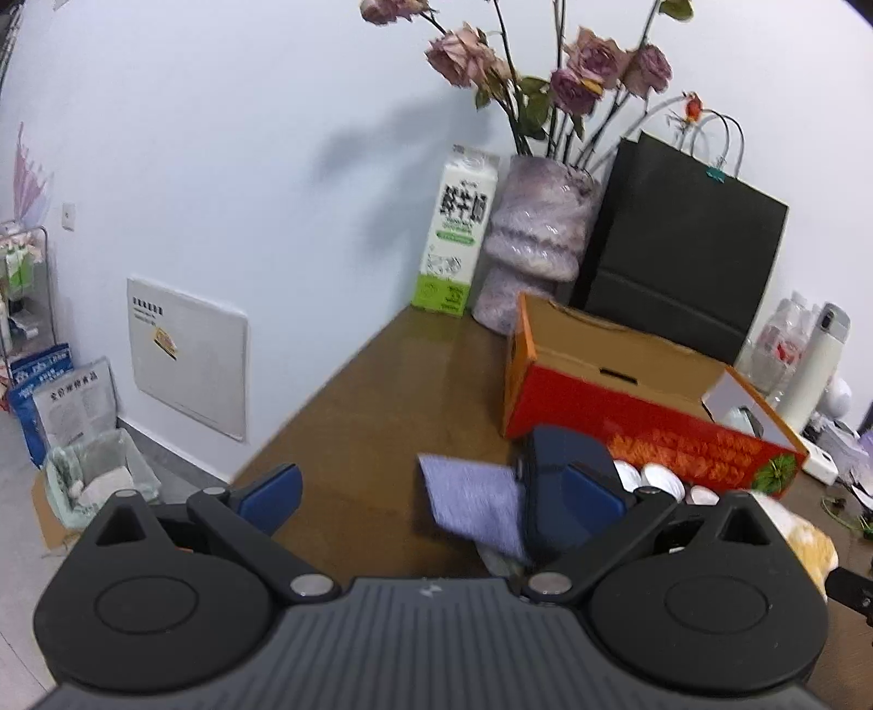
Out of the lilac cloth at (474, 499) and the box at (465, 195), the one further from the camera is the box.
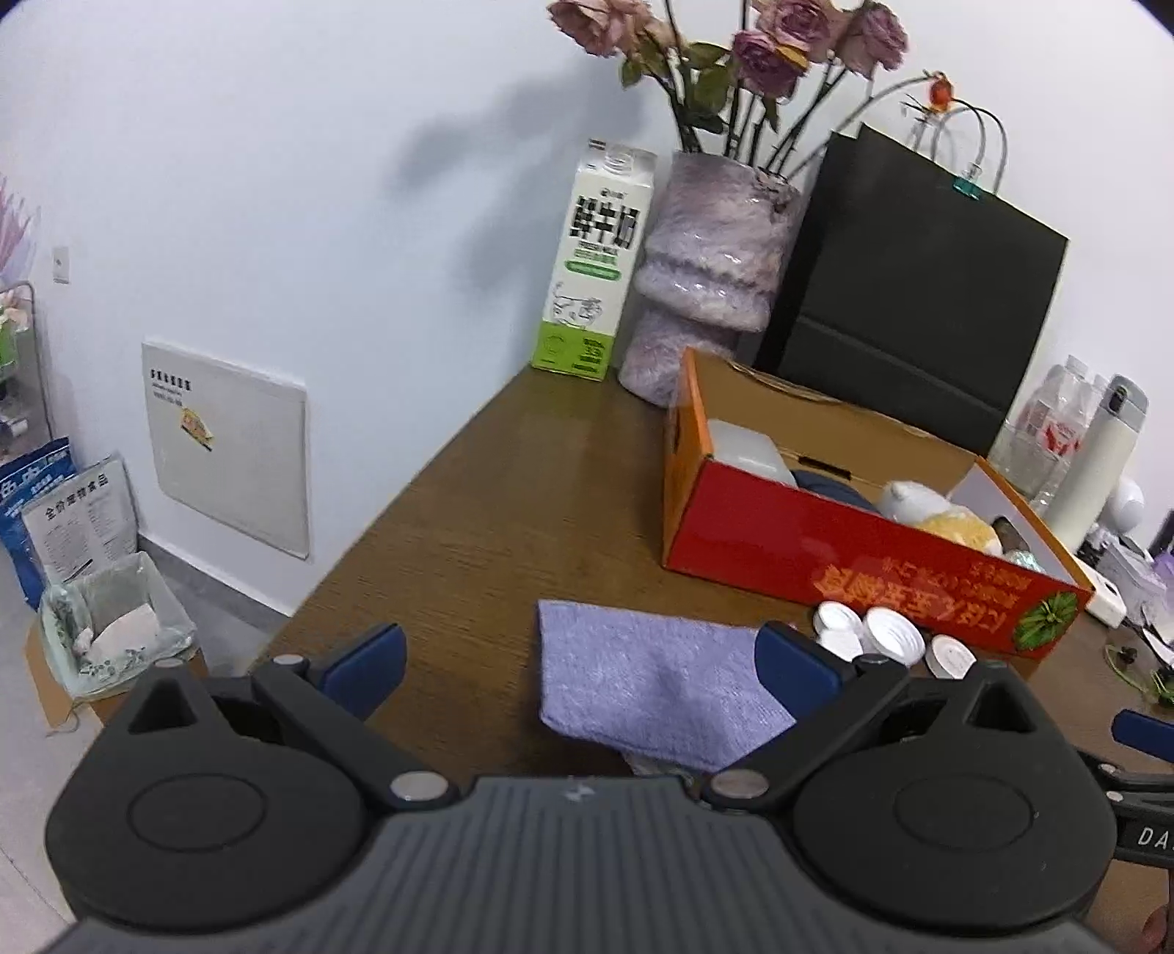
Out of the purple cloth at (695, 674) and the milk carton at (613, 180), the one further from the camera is the milk carton.
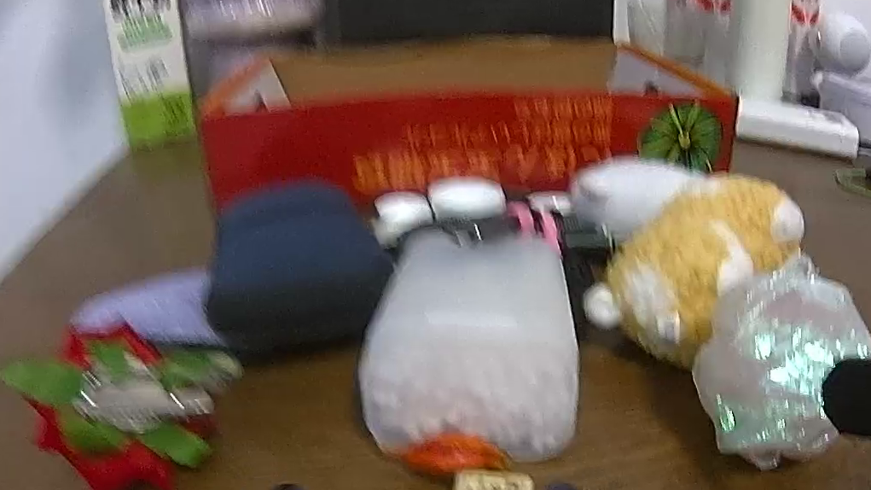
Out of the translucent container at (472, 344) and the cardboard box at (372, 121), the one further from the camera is the cardboard box.
